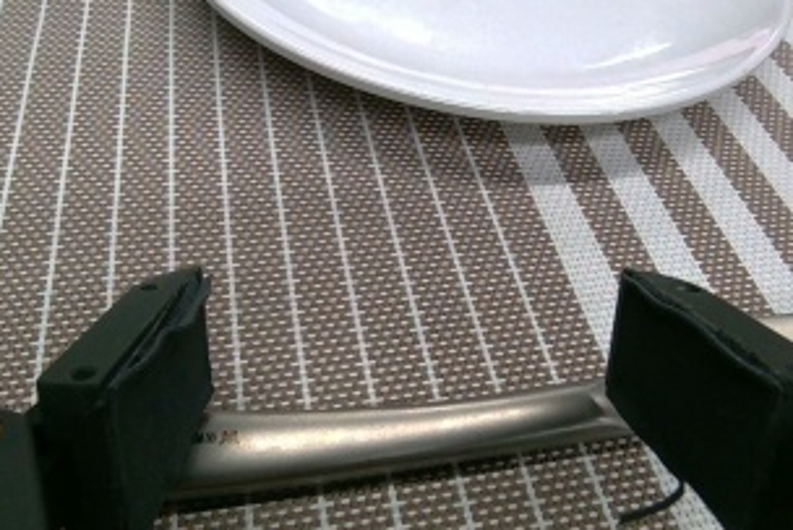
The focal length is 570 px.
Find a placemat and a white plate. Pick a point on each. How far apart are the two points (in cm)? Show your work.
Placemat: at (410, 238), depth: about 13.4 cm
White plate: at (520, 40), depth: about 17.3 cm
Gap across the image: about 7.3 cm
Depth gap = 17.3 - 13.4 = 3.9 cm
Total distance = sqrt(gap across the image^2 + depth gap^2) = sqrt(7.3^2 + 3.9^2) = 8.3 cm
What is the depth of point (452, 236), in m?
0.135
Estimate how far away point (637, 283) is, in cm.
8.4
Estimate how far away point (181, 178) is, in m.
0.139
